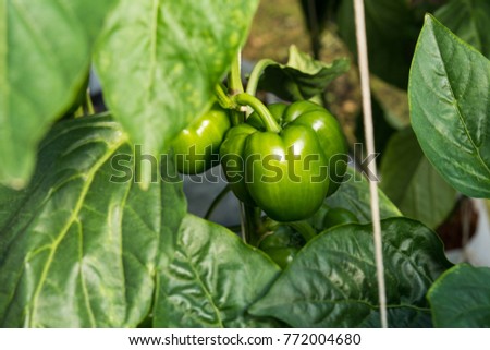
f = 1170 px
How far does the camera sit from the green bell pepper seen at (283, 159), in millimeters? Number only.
765
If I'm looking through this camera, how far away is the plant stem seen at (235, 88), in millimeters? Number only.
775
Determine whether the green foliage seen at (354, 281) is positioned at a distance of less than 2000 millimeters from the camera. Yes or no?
Yes.
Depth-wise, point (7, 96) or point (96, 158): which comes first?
point (7, 96)
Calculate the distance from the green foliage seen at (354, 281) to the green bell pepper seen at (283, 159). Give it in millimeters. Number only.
93
